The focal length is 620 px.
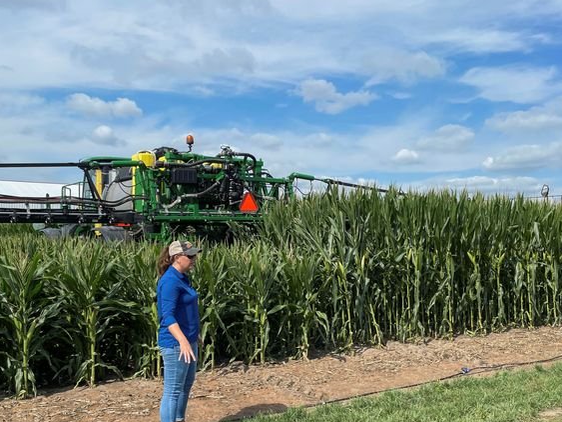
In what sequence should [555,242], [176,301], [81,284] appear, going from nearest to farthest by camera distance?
[176,301] → [81,284] → [555,242]

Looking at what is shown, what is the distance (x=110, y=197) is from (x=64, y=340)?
6560 mm

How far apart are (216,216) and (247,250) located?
9.26ft

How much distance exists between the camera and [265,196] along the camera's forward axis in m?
12.2

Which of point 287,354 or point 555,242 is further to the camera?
point 555,242

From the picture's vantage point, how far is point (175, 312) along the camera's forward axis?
4462 millimetres

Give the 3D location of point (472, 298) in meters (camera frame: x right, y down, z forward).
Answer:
(2.87, 1.31, 9.26)

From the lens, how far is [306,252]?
8.68 metres

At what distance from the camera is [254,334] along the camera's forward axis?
741cm

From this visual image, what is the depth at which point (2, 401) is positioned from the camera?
5699 mm

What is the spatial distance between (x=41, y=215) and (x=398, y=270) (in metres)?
5.78

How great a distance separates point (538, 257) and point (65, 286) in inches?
298

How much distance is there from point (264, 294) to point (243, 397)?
1556 millimetres

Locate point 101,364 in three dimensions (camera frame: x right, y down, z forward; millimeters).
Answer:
(-1840, 1568, 6210)

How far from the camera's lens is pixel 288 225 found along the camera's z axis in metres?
9.51

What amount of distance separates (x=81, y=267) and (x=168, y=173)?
16.3ft

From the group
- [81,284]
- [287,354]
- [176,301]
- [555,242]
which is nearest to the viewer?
[176,301]

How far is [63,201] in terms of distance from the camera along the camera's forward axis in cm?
1004

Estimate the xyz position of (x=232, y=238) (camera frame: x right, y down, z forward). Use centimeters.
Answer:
(-91, 51, 1148)

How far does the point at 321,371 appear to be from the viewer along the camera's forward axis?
7.10 metres

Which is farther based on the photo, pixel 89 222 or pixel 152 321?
pixel 89 222

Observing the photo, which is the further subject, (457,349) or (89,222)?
(89,222)

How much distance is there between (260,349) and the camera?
7.24 meters
